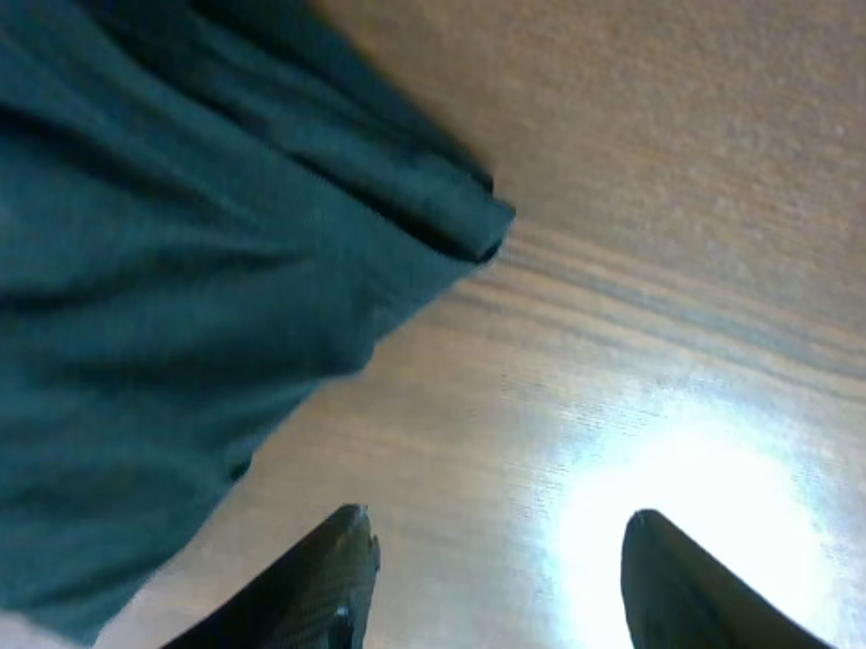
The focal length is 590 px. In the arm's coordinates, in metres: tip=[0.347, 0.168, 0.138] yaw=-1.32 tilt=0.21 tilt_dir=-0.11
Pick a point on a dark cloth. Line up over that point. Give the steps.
Dark cloth: at (206, 208)
Spot straight below the gripper: (471, 326)
Error right in the image: about -0.096 m
Error up in the image: about 0.047 m
Image right, in the arm's axes = (cos(yaw), sin(yaw)) = (cos(-1.32), sin(-1.32)) = (0.248, -0.969)
Image up, in the arm's axes = (-sin(yaw), cos(yaw)) = (0.969, 0.248)
Move = error right * image right + error up * image up = -0.096 * (0.248, -0.969) + 0.047 * (0.969, 0.248) = (0.022, 0.105) m
Goal = tip + move = (0.347, 0.168) + (0.022, 0.105) = (0.369, 0.273) m
Distance to move = sqrt(0.022^2 + 0.105^2) = 0.107 m
Already lined up (within 0.02 m)? 0.107 >= 0.02, so no
